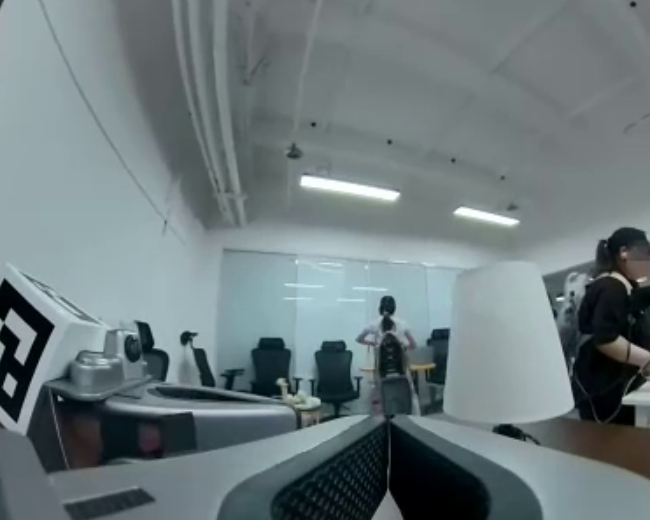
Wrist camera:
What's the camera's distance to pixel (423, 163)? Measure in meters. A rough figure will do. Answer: 3.6
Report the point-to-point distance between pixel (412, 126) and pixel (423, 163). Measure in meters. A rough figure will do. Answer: 0.6
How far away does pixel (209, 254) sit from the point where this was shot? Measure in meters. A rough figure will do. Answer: 3.8
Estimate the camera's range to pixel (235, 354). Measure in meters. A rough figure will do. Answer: 3.5
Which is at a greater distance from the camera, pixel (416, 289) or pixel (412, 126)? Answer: pixel (416, 289)
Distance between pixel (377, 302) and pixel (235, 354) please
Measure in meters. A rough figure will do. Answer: 2.2
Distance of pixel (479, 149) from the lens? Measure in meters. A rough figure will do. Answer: 3.3
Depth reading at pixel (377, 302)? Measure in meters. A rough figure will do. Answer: 4.0
